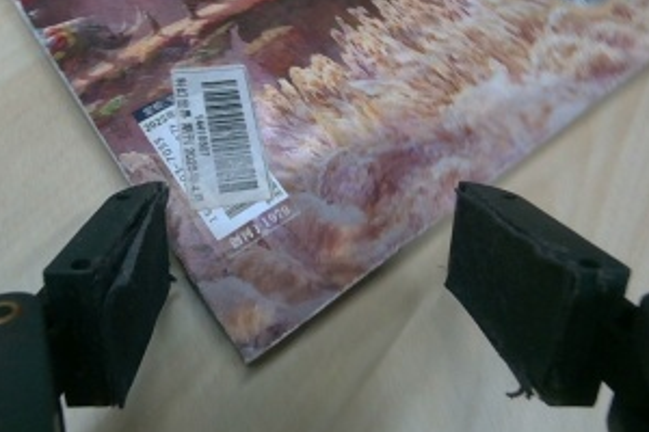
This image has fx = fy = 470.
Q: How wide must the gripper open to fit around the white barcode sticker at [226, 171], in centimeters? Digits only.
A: 1.9
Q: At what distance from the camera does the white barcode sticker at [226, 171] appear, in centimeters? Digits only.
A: 11.2
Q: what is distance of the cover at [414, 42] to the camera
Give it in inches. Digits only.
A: 5.4
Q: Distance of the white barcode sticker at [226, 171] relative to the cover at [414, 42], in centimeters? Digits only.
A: 7.1
